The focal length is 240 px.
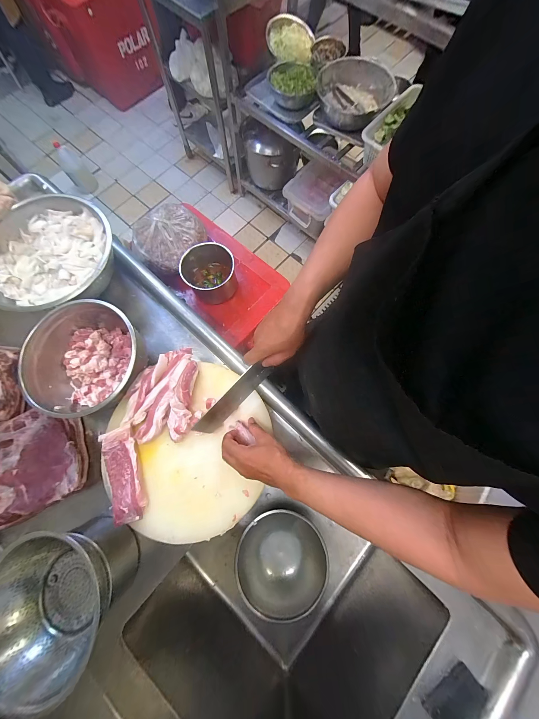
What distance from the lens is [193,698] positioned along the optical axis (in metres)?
0.545

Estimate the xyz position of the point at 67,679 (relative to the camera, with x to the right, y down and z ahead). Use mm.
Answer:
(-300, 475, 352)

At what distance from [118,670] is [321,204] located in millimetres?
1790

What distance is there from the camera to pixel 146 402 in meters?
0.513

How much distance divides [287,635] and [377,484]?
745mm

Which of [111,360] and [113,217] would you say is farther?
[113,217]

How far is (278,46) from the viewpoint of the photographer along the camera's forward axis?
1100 mm

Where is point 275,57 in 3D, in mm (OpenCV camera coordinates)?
(26, -1399, 1097)

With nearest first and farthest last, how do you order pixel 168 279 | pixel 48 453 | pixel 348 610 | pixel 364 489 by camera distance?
pixel 364 489
pixel 48 453
pixel 348 610
pixel 168 279

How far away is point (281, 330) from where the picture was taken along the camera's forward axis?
0.393 metres

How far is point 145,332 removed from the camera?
66.6 centimetres

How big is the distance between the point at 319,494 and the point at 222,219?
1831 mm

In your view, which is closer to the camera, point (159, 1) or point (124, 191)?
point (159, 1)

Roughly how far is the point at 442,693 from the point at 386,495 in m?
0.503

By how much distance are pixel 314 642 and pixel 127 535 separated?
0.641m

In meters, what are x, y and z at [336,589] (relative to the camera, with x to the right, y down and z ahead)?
(0.221, 0.760, 0.784)

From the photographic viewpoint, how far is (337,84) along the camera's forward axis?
111.6cm

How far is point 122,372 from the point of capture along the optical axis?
1.903ft

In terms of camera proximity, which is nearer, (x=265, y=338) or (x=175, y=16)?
(x=265, y=338)

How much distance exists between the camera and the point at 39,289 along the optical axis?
0.582 metres

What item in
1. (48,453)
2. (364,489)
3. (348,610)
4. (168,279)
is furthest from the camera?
(168,279)

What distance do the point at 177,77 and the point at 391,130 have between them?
1.211m

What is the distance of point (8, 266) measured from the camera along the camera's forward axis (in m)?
0.594
